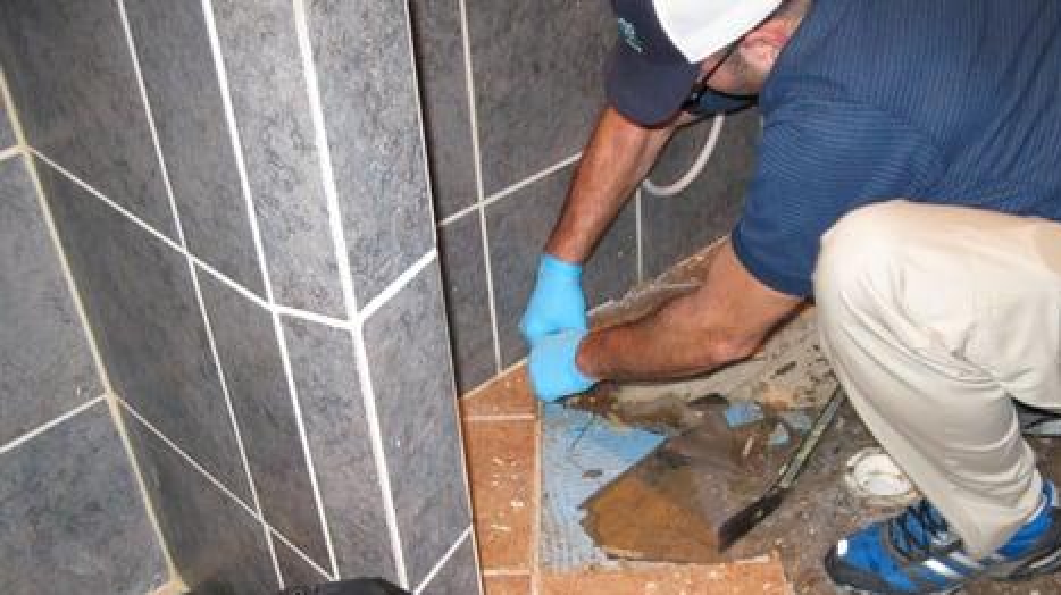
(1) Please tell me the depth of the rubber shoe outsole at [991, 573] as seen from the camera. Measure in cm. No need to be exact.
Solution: About 190 centimeters from the camera.
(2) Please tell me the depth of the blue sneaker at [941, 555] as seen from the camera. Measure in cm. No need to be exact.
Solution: About 188 centimeters from the camera.
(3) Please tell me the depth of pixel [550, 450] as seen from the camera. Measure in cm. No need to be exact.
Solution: About 209 centimeters from the camera.
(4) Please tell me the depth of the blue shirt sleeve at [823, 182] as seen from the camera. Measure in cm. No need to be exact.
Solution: About 162 centimeters from the camera.
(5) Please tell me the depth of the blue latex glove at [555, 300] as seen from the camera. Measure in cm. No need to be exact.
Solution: About 208 centimeters from the camera.
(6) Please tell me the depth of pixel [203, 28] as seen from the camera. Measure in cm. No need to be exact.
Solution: About 126 centimeters from the camera.
